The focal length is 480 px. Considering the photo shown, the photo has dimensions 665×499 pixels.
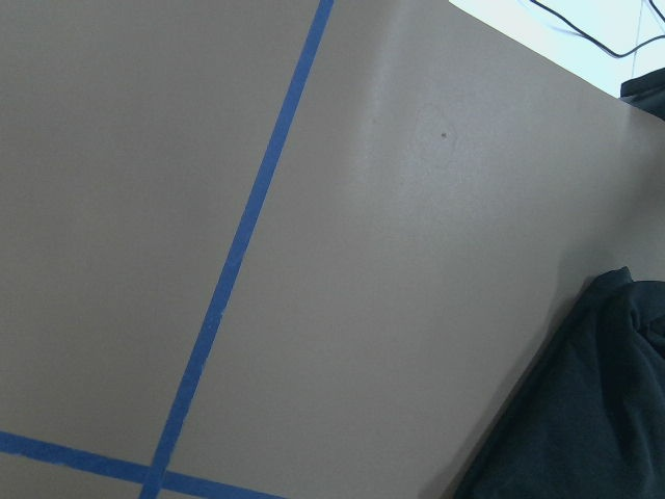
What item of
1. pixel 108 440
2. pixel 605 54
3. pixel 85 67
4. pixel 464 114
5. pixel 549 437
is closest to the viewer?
pixel 108 440

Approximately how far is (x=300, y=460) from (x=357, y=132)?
0.228 meters

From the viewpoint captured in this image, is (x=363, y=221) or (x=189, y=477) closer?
(x=189, y=477)

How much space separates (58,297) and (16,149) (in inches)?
3.54

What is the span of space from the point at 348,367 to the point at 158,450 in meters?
0.126

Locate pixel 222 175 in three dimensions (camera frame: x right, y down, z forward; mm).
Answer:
(-72, -51, 317)

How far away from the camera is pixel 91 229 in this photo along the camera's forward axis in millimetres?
286

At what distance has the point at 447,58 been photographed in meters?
0.392

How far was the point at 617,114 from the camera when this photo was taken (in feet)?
1.468

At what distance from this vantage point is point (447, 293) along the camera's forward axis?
35.8cm

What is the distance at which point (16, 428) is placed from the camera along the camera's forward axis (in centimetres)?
25.8

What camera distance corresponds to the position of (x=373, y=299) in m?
0.338

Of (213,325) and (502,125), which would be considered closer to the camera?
(213,325)

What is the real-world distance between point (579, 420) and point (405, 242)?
0.185 metres

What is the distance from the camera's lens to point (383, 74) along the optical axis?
370mm

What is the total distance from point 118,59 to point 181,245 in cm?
12.5

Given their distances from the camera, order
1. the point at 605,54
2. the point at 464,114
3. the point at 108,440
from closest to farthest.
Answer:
the point at 108,440
the point at 464,114
the point at 605,54

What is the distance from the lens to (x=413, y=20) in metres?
0.387

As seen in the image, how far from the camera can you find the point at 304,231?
0.329 metres

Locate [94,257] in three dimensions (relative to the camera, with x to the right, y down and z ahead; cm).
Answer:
(-14.0, 0.3, 28.4)

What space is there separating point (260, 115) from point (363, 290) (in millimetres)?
140

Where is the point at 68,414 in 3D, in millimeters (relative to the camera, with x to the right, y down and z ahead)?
(-147, 90, 267)
